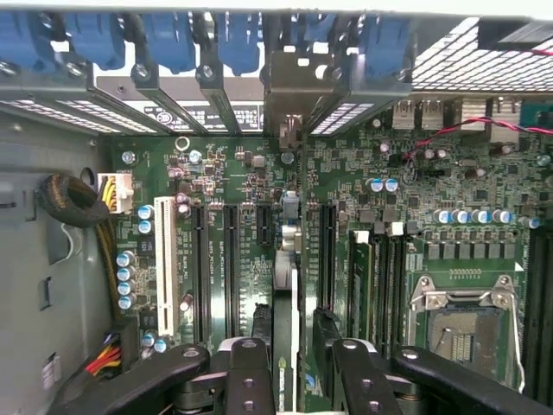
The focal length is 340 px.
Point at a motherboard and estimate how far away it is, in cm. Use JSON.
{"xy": [409, 245], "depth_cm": 22.5}
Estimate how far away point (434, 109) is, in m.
0.202
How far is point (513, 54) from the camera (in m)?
0.129
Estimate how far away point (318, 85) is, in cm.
10.6
